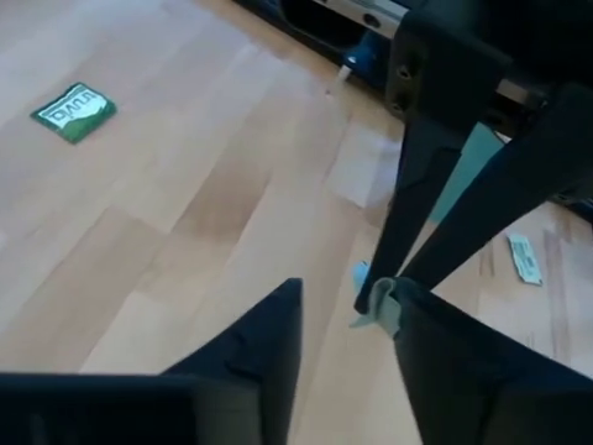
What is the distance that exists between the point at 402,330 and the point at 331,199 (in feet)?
0.962

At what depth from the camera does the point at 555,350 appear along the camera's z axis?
0.402 meters

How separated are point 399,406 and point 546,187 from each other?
9.74 inches

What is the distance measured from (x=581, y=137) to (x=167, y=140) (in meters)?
0.307

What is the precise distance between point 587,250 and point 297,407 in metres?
0.462

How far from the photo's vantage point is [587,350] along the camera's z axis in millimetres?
421

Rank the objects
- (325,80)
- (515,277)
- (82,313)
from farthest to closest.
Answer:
1. (325,80)
2. (515,277)
3. (82,313)

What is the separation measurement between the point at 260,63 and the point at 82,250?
0.279 metres

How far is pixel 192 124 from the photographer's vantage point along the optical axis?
36.1 cm

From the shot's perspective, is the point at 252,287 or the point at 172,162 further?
the point at 172,162

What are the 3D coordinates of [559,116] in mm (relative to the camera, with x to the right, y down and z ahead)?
(66, -27, 100)

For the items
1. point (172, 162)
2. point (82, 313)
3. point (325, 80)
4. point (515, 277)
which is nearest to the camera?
point (82, 313)

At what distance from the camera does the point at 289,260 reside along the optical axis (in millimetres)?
330

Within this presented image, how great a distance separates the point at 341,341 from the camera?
0.311 metres

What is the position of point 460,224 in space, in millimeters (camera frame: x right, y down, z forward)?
(46, 1, 113)

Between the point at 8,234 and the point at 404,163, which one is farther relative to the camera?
the point at 8,234

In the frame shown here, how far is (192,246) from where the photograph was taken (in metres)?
0.302

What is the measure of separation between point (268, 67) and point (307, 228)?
0.202m

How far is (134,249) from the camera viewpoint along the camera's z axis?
283mm

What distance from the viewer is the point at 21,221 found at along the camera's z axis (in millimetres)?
262

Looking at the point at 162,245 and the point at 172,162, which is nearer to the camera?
the point at 162,245

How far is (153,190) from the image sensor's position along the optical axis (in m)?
0.313

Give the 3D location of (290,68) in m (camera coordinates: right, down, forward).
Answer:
(-0.007, -0.176, 0.459)
